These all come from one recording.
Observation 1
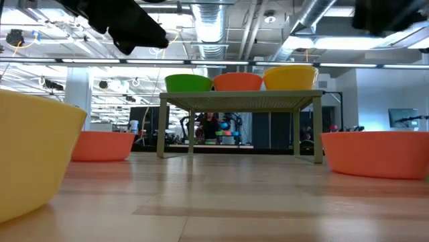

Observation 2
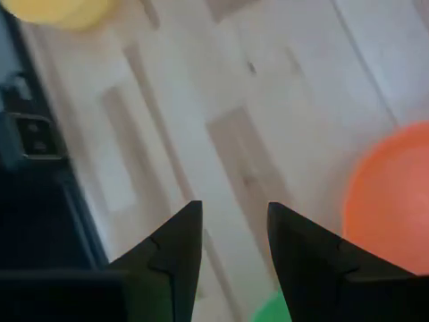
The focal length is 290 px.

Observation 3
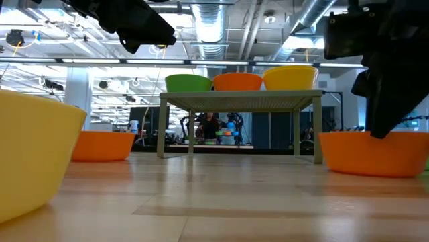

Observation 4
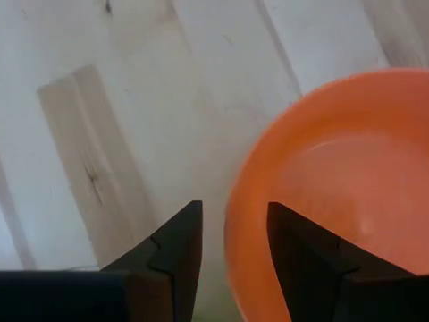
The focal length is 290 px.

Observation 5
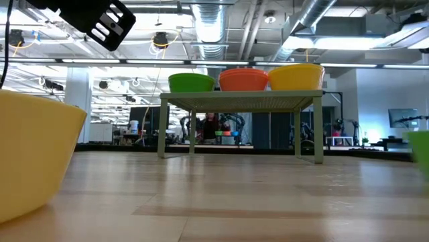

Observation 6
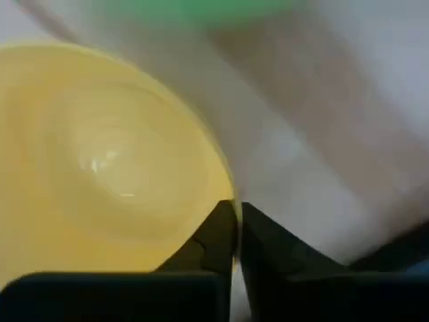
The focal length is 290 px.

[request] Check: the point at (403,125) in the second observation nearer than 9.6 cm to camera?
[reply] no
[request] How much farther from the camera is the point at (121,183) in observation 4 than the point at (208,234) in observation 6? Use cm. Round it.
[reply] 8 cm
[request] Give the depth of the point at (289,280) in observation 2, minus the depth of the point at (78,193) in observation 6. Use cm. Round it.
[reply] -6 cm
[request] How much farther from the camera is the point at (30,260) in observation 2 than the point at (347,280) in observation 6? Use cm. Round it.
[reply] 26 cm
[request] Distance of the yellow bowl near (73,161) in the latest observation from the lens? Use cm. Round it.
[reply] 14 cm
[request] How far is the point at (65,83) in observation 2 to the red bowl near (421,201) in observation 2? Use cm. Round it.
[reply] 32 cm
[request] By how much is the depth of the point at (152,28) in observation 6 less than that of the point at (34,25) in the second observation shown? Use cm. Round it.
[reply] 19 cm
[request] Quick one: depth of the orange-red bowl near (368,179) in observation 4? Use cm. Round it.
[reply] 14 cm
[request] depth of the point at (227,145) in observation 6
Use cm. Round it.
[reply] 13 cm
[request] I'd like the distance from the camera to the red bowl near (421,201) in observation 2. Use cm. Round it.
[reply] 21 cm
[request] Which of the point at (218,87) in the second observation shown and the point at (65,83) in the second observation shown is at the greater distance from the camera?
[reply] the point at (65,83) in the second observation shown
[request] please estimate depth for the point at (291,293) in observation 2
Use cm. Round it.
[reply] 8 cm
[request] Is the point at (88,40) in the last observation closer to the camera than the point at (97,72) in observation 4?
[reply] yes
